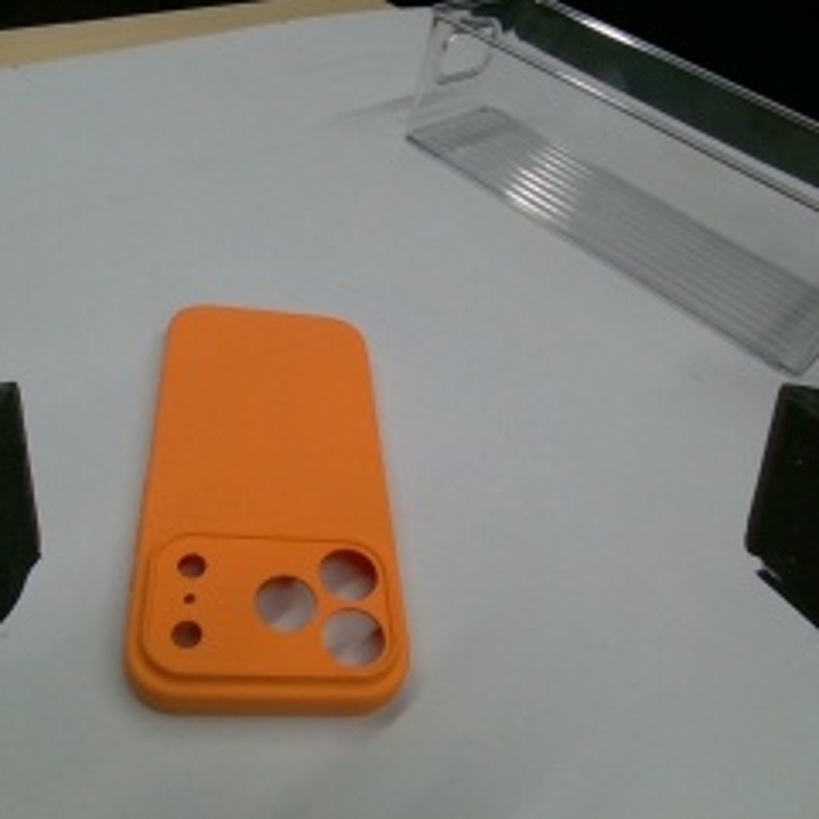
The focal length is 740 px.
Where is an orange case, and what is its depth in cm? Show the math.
Location: (267, 605)
Endpoints: (145, 510), (387, 510)
Size in pixels = 387 - 145 = 242 px
True size: about 7.3 cm
Depth = focal length * true size / size in pixels = 740 * 7.3 / 242 = 22.3 cm
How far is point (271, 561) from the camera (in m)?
0.21
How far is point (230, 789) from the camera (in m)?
0.18
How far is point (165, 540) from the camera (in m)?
0.21
